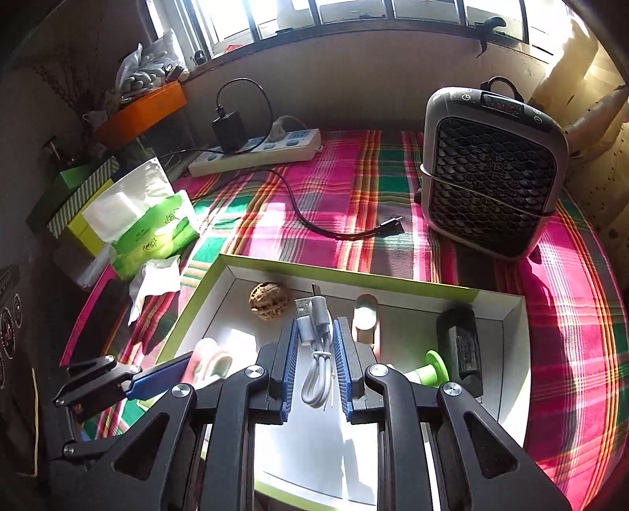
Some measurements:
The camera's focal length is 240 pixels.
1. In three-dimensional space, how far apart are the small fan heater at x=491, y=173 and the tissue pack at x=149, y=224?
Looks like 35.8 centimeters.
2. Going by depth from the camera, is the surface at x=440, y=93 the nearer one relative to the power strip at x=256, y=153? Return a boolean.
true
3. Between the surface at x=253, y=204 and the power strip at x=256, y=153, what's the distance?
They're about 11.9 centimeters apart.
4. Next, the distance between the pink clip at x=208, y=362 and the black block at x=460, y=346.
The distance is about 15.1 centimeters.
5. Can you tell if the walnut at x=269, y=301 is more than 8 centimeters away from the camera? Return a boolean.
true
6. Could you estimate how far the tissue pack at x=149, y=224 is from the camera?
Approximately 25.8 centimeters.
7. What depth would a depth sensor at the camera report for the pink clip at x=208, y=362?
I'd estimate 12.7 centimeters.
